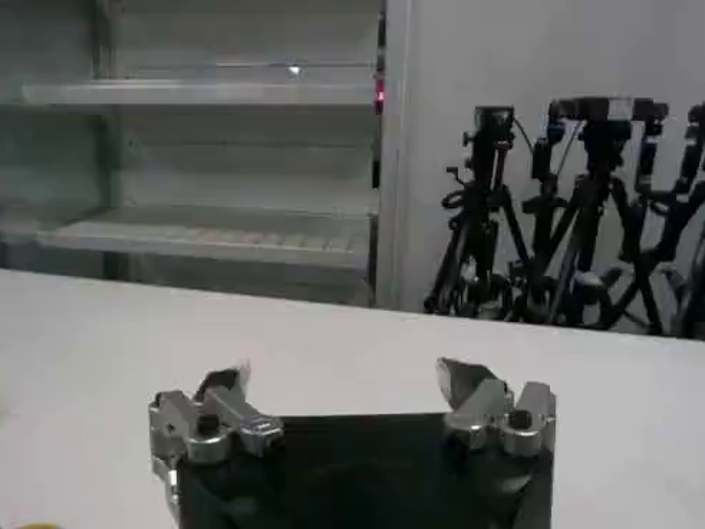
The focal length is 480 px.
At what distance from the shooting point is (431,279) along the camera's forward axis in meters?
1.58

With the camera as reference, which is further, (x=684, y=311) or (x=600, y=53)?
(x=600, y=53)

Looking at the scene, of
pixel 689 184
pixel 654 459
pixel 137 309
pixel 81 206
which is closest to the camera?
pixel 654 459

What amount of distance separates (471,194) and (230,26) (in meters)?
0.88

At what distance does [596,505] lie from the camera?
0.32 metres

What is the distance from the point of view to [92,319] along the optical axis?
585mm

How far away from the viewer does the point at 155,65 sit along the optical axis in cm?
146.1

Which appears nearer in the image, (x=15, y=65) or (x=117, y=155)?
(x=15, y=65)

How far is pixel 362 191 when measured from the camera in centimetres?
144.9

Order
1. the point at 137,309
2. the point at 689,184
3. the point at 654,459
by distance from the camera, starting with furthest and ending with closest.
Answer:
the point at 689,184, the point at 137,309, the point at 654,459

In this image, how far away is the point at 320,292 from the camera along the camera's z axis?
60.02 inches

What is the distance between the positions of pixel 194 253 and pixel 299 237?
266 mm

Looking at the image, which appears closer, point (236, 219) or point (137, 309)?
point (137, 309)

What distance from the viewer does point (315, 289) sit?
60.02 inches

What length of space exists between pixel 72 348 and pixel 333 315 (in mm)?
304

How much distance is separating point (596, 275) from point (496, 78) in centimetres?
64.2

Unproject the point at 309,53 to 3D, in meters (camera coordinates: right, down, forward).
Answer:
(-0.127, -0.613, 1.392)

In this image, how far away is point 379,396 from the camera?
0.44 metres

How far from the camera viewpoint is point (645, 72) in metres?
1.39

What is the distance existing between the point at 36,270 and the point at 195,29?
0.84 metres

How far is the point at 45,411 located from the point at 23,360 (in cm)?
11.7

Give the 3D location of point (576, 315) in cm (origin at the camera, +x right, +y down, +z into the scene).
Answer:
(56.5, 12.9, 121.3)

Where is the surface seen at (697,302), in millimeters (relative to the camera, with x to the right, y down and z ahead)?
(759, 84, 1061)
